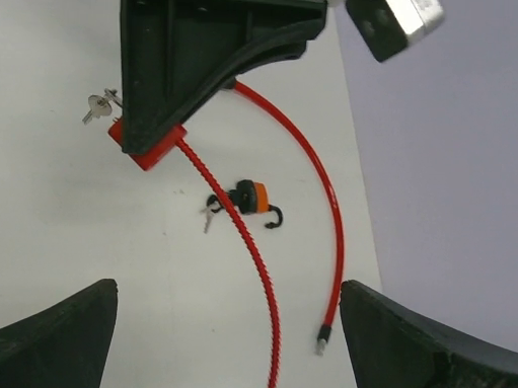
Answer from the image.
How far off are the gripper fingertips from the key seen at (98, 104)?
approx. 15.0 centimeters
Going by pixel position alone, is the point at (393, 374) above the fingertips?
no
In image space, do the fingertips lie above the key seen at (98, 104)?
no
